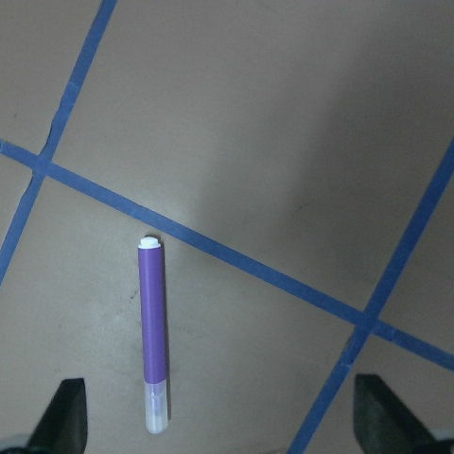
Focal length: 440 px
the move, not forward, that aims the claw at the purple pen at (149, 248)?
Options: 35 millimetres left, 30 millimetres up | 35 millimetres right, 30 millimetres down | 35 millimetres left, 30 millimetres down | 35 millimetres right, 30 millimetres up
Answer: 35 millimetres left, 30 millimetres up
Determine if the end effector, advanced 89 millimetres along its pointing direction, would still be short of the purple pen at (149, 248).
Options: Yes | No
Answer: Yes
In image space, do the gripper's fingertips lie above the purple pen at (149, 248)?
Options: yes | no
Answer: no
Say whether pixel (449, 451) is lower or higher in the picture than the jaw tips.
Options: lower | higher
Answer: lower
